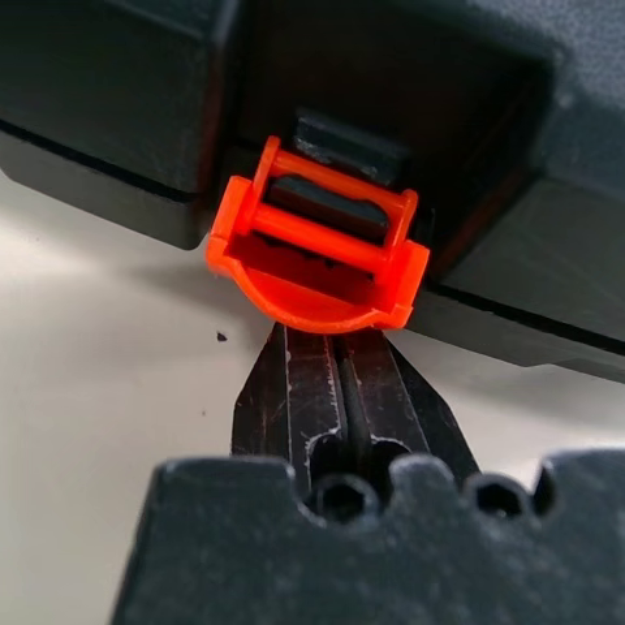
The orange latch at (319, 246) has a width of 3 centimetres.
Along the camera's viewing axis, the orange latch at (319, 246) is 7 centimetres out.
